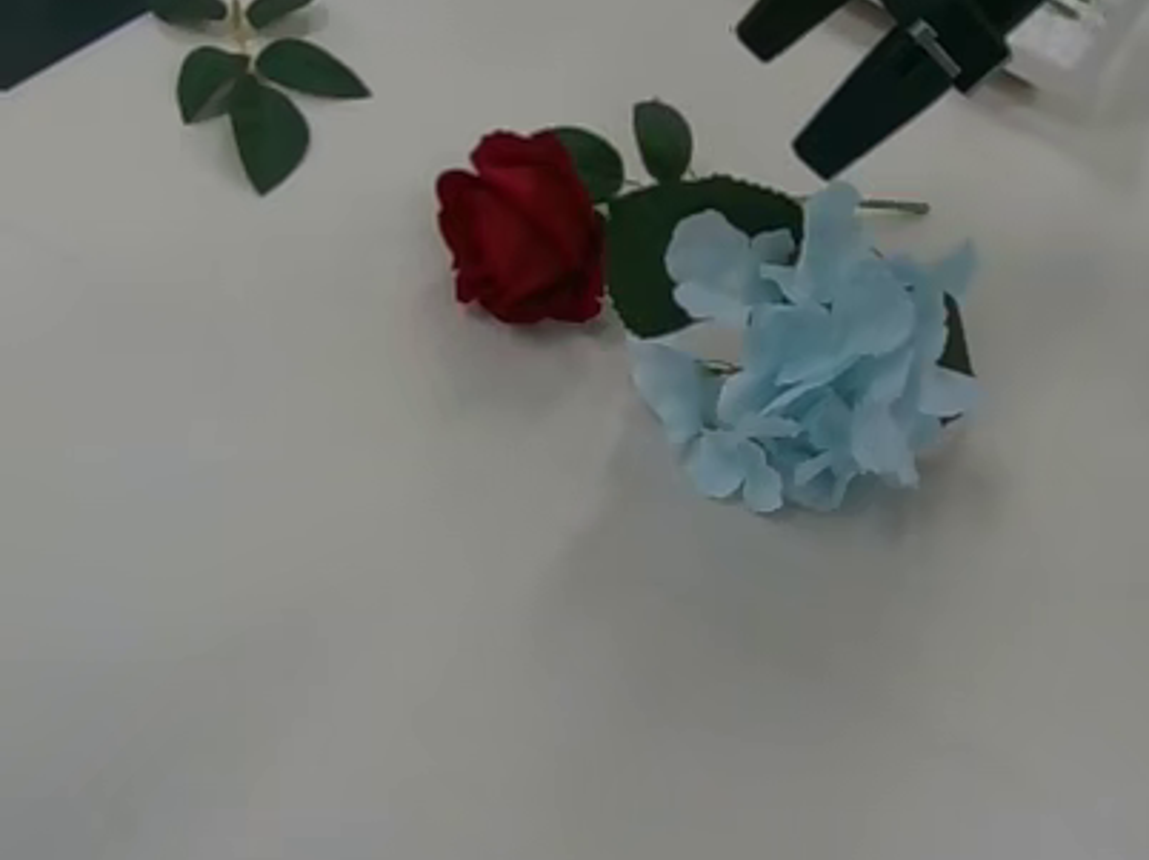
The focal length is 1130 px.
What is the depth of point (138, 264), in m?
0.488
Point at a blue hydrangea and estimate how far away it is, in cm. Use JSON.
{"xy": [841, 358], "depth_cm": 43.9}
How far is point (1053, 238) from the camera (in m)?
0.701
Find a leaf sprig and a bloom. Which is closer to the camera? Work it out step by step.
Leaf sprig: pixel (270, 135), depth ≈ 55.3 cm
Bloom: pixel (521, 232), depth ≈ 49.1 cm
Depths: 49.1 < 55.3
Answer: bloom
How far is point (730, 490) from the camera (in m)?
0.487
